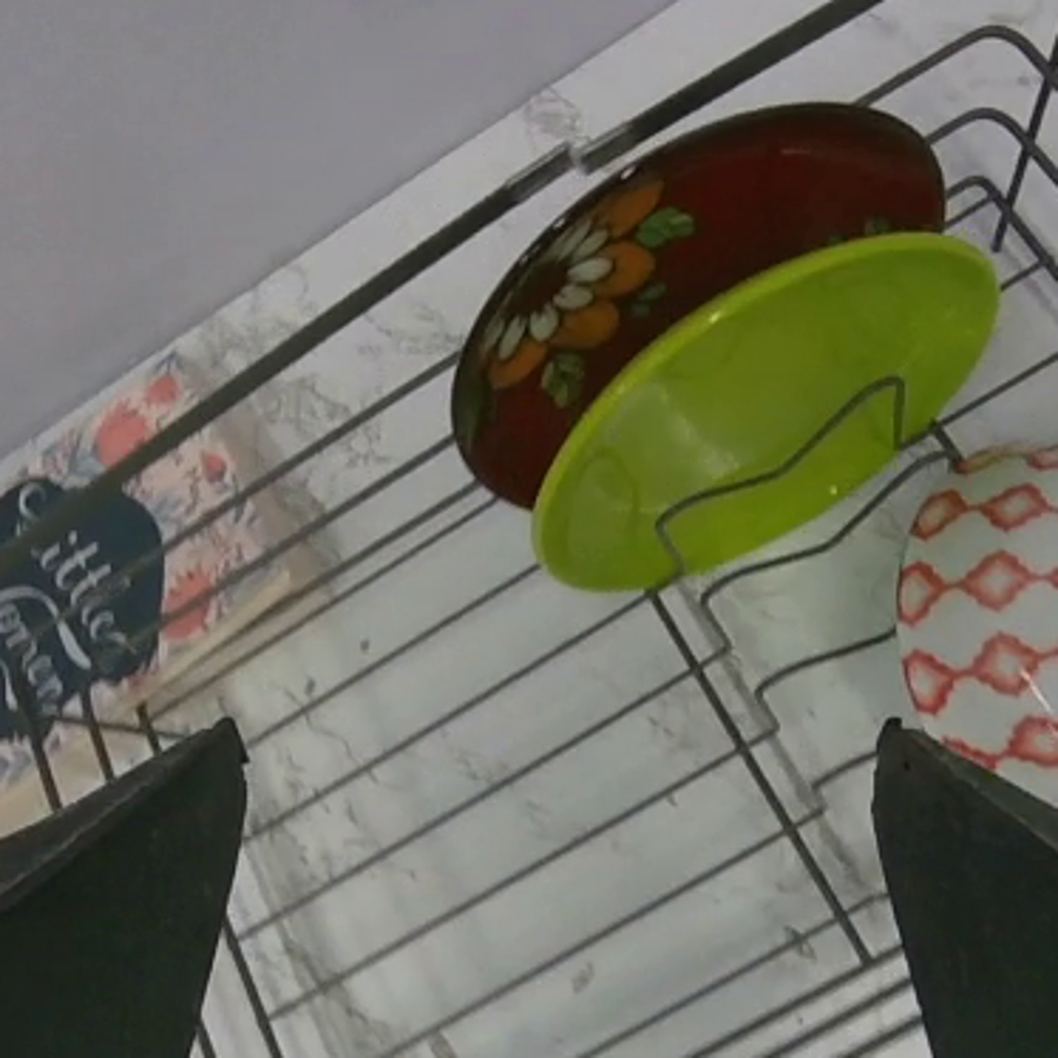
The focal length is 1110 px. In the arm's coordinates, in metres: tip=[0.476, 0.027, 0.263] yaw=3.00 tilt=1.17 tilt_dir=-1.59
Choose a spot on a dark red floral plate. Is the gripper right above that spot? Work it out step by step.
Dark red floral plate: pixel (775, 185)
Going straight down, the gripper lands at: (755, 859)
Offset right in the image ≈ 0.028 m
Offset up in the image ≈ 0.168 m
Image right, in the arm's axes = (cos(yaw), sin(yaw)) = (cos(3.00), sin(3.00)) = (-0.990, 0.141)
Image up, in the arm's axes = (-sin(yaw), cos(yaw)) = (-0.141, -0.990)
Move = offset right × image right + offset up × image up = 0.028 × (-0.990, 0.141) + 0.168 × (-0.141, -0.990) = (-0.051, -0.162) m
Goal = tip + move = (0.476, 0.027) + (-0.051, -0.162) = (0.425, -0.135) m
Distance to move = √((-0.051)² + (-0.162)²) = 0.170 m
Lined up (within 0.02 m)? 0.170 ≥ 0.02, so no
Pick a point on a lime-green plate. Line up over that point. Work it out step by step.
Lime-green plate: pixel (775, 392)
Going straight down, the gripper lands at: (755, 859)
Offset right in the image ≈ 0.023 m
Offset up in the image ≈ 0.115 m
Image right, in the arm's axes = (cos(yaw), sin(yaw)) = (cos(3.00), sin(3.00)) = (-0.990, 0.141)
Image up, in the arm's axes = (-sin(yaw), cos(yaw)) = (-0.141, -0.990)
Move = offset right × image right + offset up × image up = 0.023 × (-0.990, 0.141) + 0.115 × (-0.141, -0.990) = (-0.039, -0.111) m
Goal = tip + move = (0.476, 0.027) + (-0.039, -0.111) = (0.437, -0.084) m
Distance to move = √((-0.039)² + (-0.111)²) = 0.118 m
Lined up before the move (within 0.02 m)? 0.118 ≥ 0.02, so no
